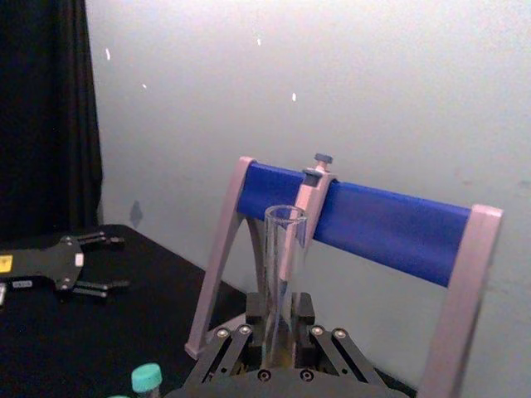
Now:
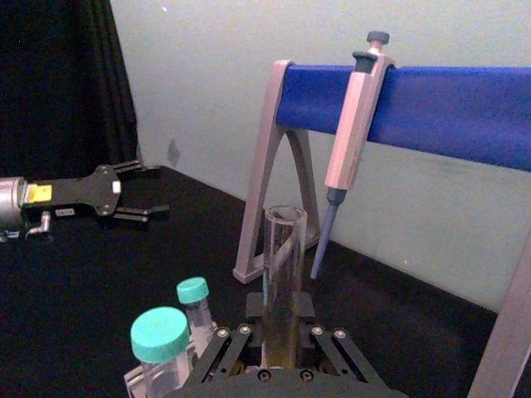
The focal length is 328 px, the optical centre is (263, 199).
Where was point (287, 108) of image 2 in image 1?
[248, 198]
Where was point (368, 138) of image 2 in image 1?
[314, 237]
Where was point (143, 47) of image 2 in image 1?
[117, 114]
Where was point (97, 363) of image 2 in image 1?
out of view
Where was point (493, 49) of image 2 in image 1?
[416, 168]
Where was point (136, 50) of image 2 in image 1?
[110, 115]
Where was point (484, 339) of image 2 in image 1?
out of view
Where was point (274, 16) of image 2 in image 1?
[241, 111]
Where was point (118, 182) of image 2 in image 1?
[81, 255]
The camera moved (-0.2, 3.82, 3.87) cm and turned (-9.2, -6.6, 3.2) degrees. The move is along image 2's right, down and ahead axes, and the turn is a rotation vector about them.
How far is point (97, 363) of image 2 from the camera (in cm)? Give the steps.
Same point in image 1: out of view, so can't triangulate
Estimated depth ≈ 31.6 cm
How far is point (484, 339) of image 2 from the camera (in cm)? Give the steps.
Same point in image 1: out of view, so can't triangulate
Estimated depth ≈ 33.9 cm
